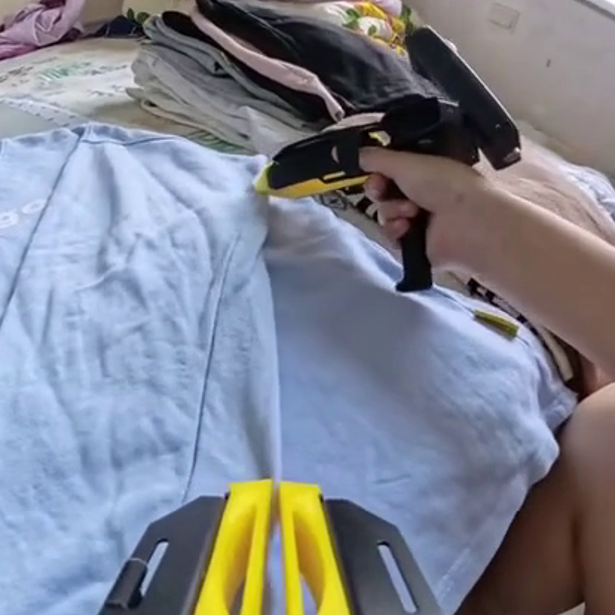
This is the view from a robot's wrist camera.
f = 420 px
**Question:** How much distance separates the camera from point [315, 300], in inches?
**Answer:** 12.6

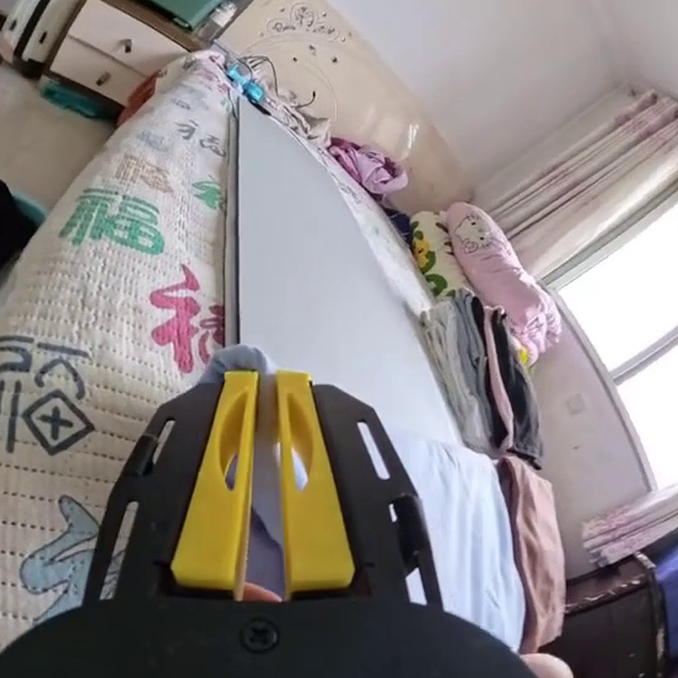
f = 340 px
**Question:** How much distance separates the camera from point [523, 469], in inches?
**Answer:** 26.9

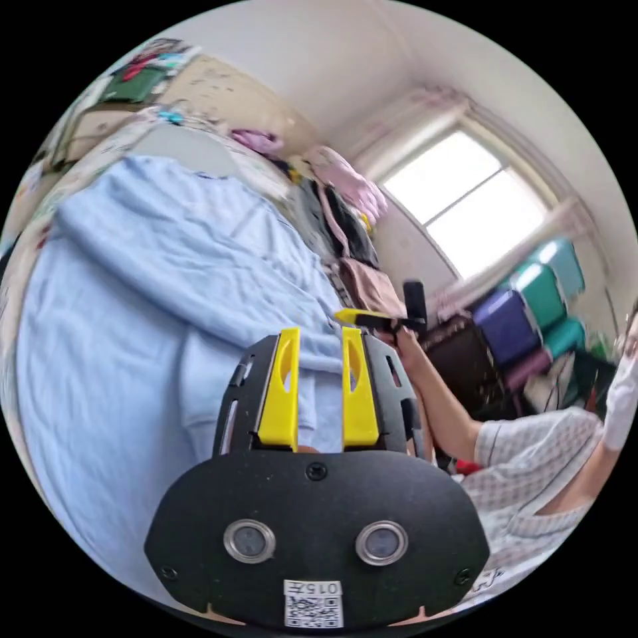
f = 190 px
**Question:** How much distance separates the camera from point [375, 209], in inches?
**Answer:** 54.4

